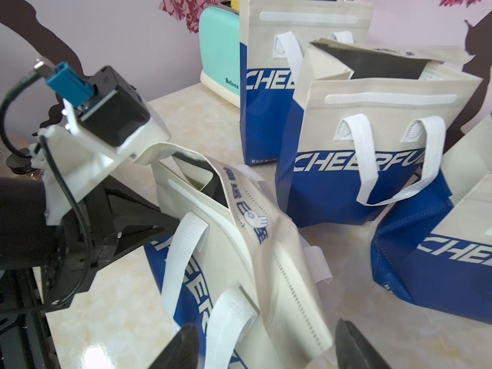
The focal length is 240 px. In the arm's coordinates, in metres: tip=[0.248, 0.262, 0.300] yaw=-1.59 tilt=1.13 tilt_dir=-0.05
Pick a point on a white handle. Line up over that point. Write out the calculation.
White handle: pixel (434, 127)
Spot straight below the gripper: (259, 361)
Error right in the picture ≈ 0.189 m
Error up in the picture ≈ 0.207 m
Picture right, in the arm's axes = (cos(yaw), sin(yaw)) = (cos(-1.59), sin(-1.59)) = (-0.019, -1.000)
Picture up, in the arm's axes = (-sin(yaw), cos(yaw)) = (1.000, -0.019)
Move = error right × picture right + error up × picture up = 0.189 × (-0.019, -1.000) + 0.207 × (1.000, -0.019) = (0.203, -0.193) m
New position = tip + move = (0.248, 0.262) + (0.203, -0.193) = (0.451, 0.069) m
Distance to move = √(0.203² + (-0.193)²) = 0.280 m
Lined up already (within 0.02 m)? 0.280 ≥ 0.02, so no
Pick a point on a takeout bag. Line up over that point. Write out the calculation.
Takeout bag: pixel (236, 267)
Spot straight below the gripper: (259, 361)
Error right in the picture ≈ -0.019 m
Error up in the picture ≈ 0.052 m
Picture right, in the arm's axes = (cos(yaw), sin(yaw)) = (cos(-1.59), sin(-1.59)) = (-0.019, -1.000)
Picture up, in the arm's axes = (-sin(yaw), cos(yaw)) = (1.000, -0.019)
Move = error right × picture right + error up × picture up = -0.019 × (-0.019, -1.000) + 0.052 × (1.000, -0.019) = (0.052, 0.018) m
New position = tip + move = (0.248, 0.262) + (0.052, 0.018) = (0.300, 0.280) m
Distance to move = √(0.052² + 0.018²) = 0.055 m
Lined up already (within 0.02 m)? 0.055 ≥ 0.02, so no
